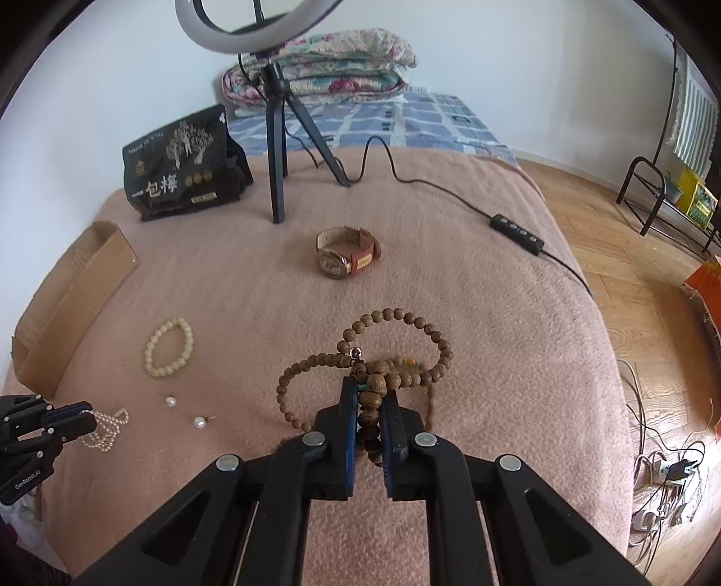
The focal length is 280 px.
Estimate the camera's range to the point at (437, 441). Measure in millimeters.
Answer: 76 mm
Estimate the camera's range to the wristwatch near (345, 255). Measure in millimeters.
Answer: 260 mm
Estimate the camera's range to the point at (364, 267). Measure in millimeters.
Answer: 254 mm
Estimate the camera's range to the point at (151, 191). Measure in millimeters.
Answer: 329 mm
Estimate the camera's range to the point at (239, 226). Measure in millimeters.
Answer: 315 mm
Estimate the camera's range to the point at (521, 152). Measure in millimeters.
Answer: 1229 mm
